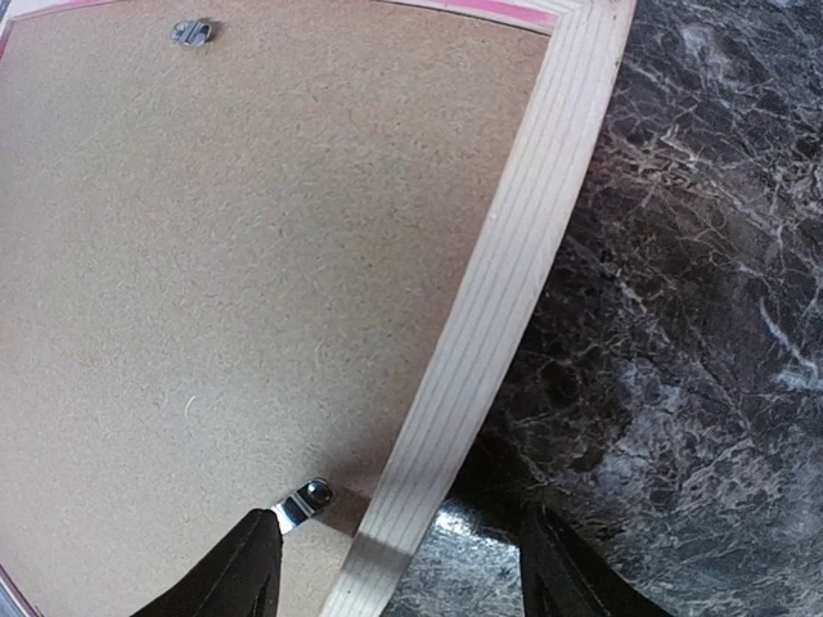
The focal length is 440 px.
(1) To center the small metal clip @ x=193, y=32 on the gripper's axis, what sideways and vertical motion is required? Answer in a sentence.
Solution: Lining the jaws up with the small metal clip @ x=193, y=32 requires a translation of 6.9 cm left and 12.0 cm up.
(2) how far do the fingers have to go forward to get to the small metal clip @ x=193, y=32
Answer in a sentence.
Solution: Along the gripper's pointing direction, the small metal clip @ x=193, y=32 lies ahead of the fingertips by 8.1 cm.
